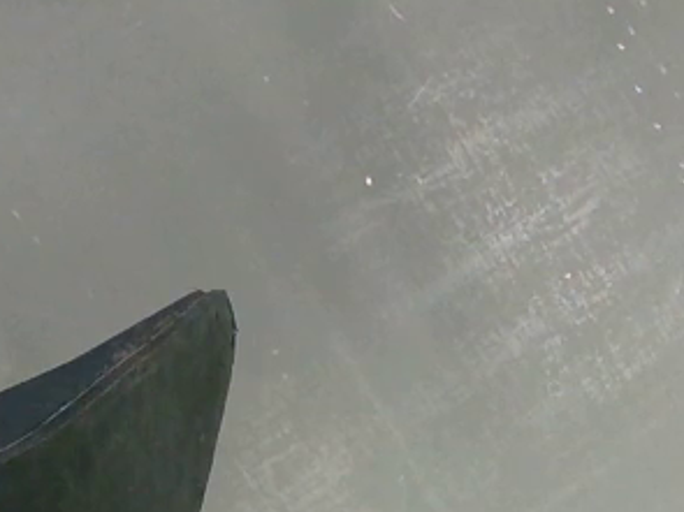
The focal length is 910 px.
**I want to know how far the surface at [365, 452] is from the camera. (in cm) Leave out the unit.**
28.3

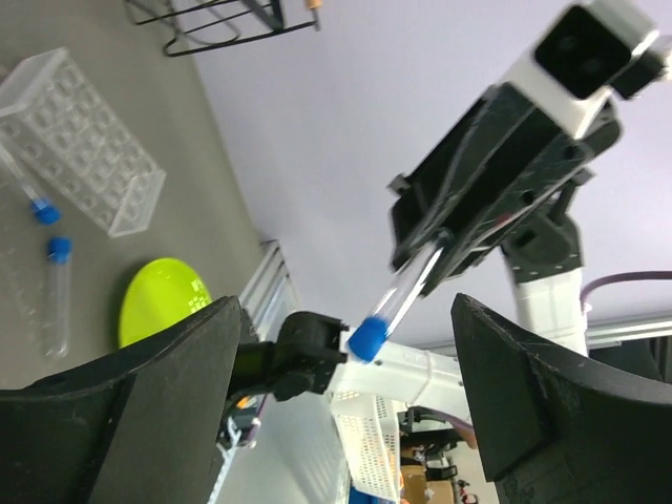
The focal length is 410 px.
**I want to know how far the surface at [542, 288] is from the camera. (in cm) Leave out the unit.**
36.3

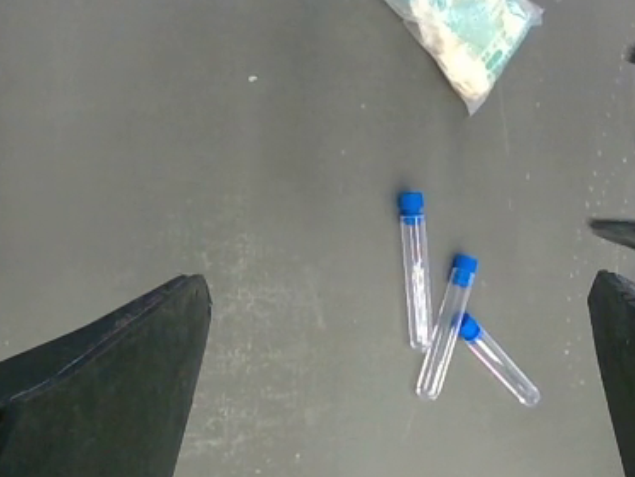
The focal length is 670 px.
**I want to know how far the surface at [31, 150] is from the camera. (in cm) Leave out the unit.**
26.8

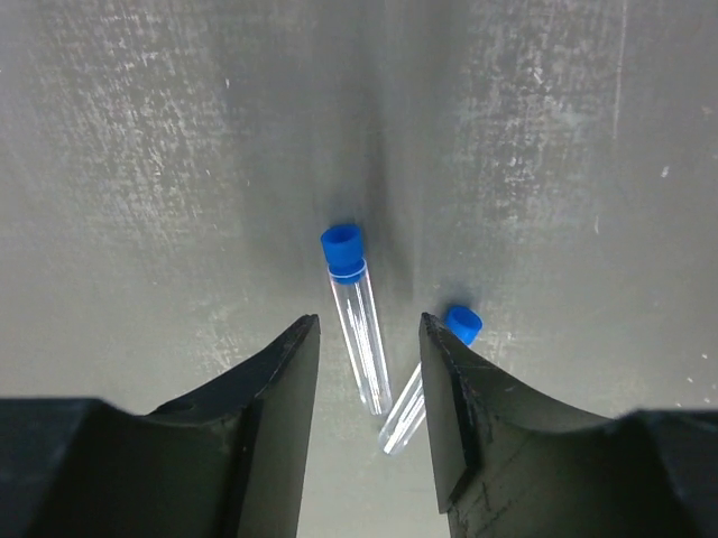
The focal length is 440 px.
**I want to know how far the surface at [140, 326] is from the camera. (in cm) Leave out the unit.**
17.0

